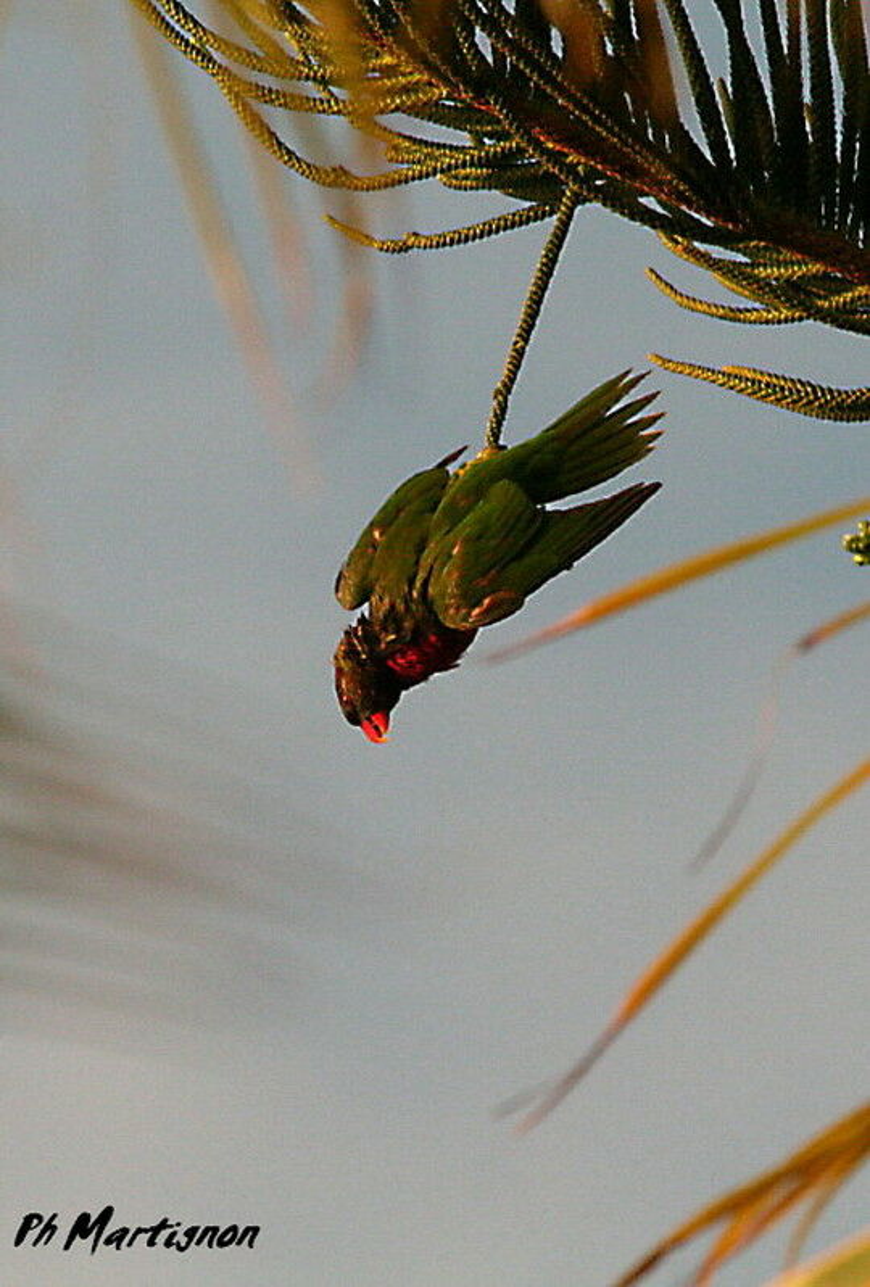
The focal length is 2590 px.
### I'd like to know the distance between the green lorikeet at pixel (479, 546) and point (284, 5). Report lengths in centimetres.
29 cm or so.

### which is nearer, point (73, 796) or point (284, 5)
Looks like point (73, 796).

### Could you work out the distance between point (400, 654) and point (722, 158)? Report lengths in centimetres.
Somewhere around 30 cm.

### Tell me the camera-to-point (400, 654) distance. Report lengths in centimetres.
133 cm from the camera.

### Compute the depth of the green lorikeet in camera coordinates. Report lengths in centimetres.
Roughly 125 cm.

